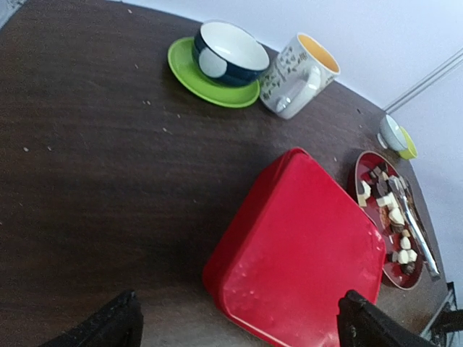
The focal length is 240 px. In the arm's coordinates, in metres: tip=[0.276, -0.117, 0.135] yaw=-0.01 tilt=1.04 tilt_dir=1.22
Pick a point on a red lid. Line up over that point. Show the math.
Red lid: at (299, 245)
Spot straight below the gripper: (166, 303)
Gap right in the image ~ 0.096 m
Gap up in the image ~ 0.054 m
Image right, in the arm's axes = (cos(yaw), sin(yaw)) = (cos(-0.01), sin(-0.01)) = (1.000, -0.010)
Image up, in the arm's axes = (-sin(yaw), cos(yaw)) = (0.010, 1.000)
Move = gap right * image right + gap up * image up = 0.096 * (1.000, -0.010) + 0.054 * (0.010, 1.000) = (0.097, 0.053) m
Goal = tip + move = (0.276, -0.117) + (0.097, 0.053) = (0.373, -0.064) m
Length of the move = sqrt(0.097**2 + 0.053**2) = 0.111 m
Lined up before moving (within 0.02 m)? 0.111 >= 0.02, so no
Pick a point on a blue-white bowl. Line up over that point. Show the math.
Blue-white bowl: at (221, 61)
Spot straight below the gripper: (166, 303)
Gap right in the image ~ 0.008 m
Gap up in the image ~ 0.265 m
Image right, in the arm's axes = (cos(yaw), sin(yaw)) = (cos(-0.01), sin(-0.01)) = (1.000, -0.010)
Image up, in the arm's axes = (-sin(yaw), cos(yaw)) = (0.010, 1.000)
Move = gap right * image right + gap up * image up = 0.008 * (1.000, -0.010) + 0.265 * (0.010, 1.000) = (0.011, 0.265) m
Goal = tip + move = (0.276, -0.117) + (0.011, 0.265) = (0.287, 0.148) m
Length of the move = sqrt(0.011**2 + 0.265**2) = 0.265 m
Lined up before moving (within 0.02 m)? 0.265 >= 0.02, so no
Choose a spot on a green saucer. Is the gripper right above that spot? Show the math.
Green saucer: at (227, 97)
Spot straight below the gripper: (166, 303)
Gap right in the image ~ 0.042 m
Gap up in the image ~ 0.264 m
Image right, in the arm's axes = (cos(yaw), sin(yaw)) = (cos(-0.01), sin(-0.01)) = (1.000, -0.010)
Image up, in the arm's axes = (-sin(yaw), cos(yaw)) = (0.010, 1.000)
Move = gap right * image right + gap up * image up = 0.042 * (1.000, -0.010) + 0.264 * (0.010, 1.000) = (0.045, 0.264) m
Goal = tip + move = (0.276, -0.117) + (0.045, 0.264) = (0.321, 0.147) m
Length of the move = sqrt(0.045**2 + 0.264**2) = 0.268 m
Lined up (within 0.02 m)? 0.268 >= 0.02, so no
